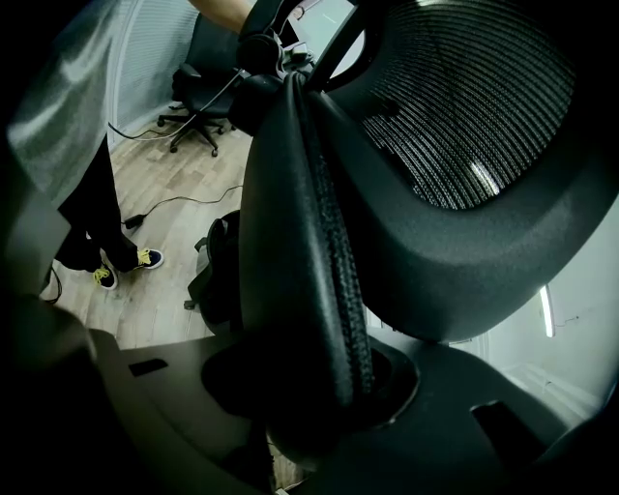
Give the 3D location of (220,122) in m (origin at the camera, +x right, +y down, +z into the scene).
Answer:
(-0.962, -1.326, 1.122)

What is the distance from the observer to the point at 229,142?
1.228 metres

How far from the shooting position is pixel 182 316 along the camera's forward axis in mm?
625

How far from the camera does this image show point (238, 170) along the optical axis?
1.233 m

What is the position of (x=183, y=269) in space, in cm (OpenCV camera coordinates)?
(-77.6, 13.8, 72.2)

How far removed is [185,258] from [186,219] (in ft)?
0.873

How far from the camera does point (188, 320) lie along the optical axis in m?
0.643

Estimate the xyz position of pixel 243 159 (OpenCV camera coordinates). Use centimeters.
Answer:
(-70.3, -91.9, 131.7)

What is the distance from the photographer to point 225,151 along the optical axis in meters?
1.169

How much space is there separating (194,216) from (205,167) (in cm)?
47.1

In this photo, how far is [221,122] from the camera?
113.4cm

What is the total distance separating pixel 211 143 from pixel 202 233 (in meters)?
0.865

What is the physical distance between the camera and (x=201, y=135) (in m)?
0.990

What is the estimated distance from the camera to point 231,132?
1.279 metres

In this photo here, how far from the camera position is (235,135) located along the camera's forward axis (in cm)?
131.4
